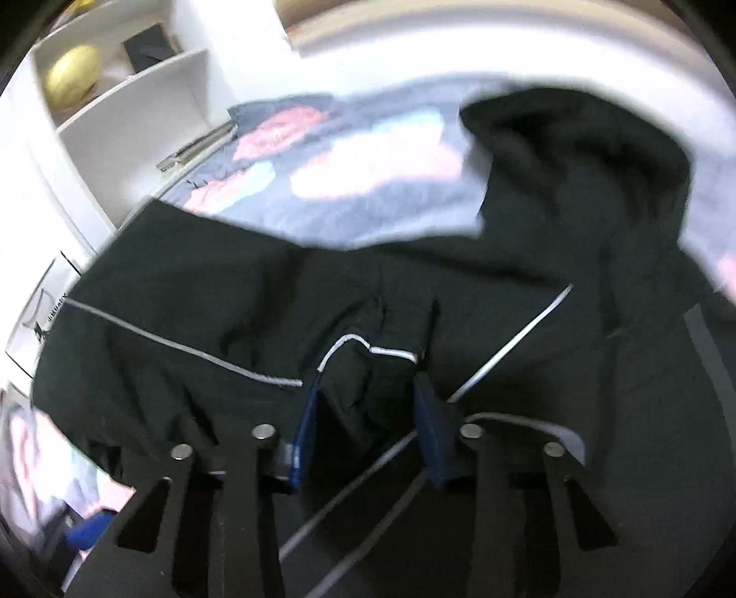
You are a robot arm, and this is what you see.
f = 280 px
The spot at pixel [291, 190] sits 393 millimeters from the camera.
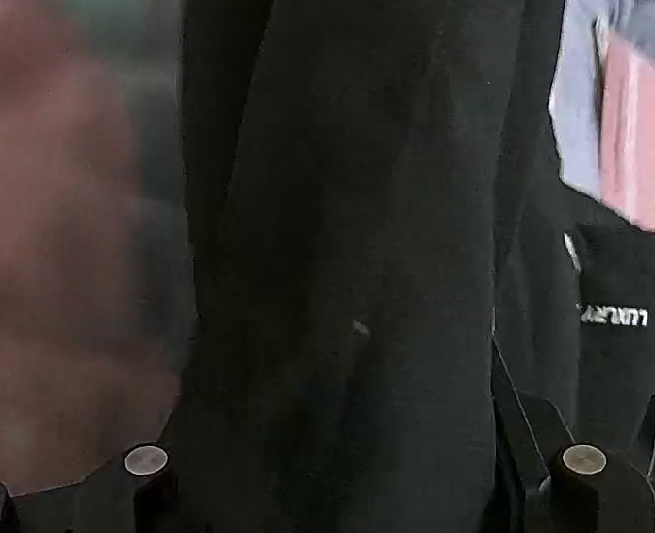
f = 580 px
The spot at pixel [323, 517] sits 72 millimeters from the camera.
